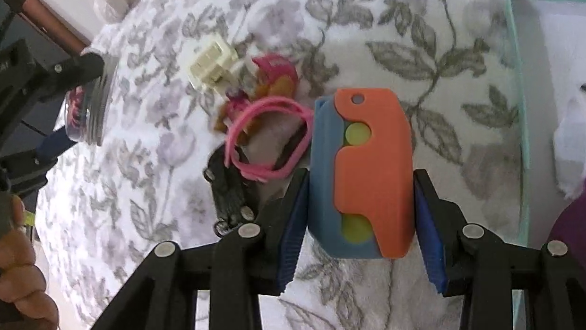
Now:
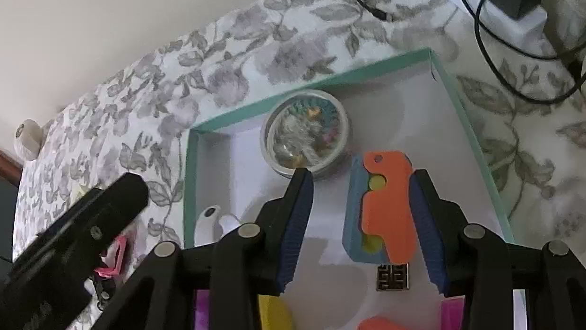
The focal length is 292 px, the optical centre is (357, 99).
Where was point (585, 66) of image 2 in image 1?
out of view
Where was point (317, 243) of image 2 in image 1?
out of view
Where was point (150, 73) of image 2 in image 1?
out of view
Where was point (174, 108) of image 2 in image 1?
out of view
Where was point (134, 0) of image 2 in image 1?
out of view
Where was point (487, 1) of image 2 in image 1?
out of view
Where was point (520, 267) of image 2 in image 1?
on the gripper
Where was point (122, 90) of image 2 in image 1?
out of view
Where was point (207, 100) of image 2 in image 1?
out of view
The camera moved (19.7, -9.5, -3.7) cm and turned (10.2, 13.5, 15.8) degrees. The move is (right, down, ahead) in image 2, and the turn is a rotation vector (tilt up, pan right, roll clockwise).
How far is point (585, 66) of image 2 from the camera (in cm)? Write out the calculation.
Same point in image 1: out of view, so can't triangulate
Depth ≈ 19.8 cm
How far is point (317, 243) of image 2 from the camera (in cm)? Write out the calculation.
Same point in image 1: out of view, so can't triangulate
Depth ≈ 19.2 cm
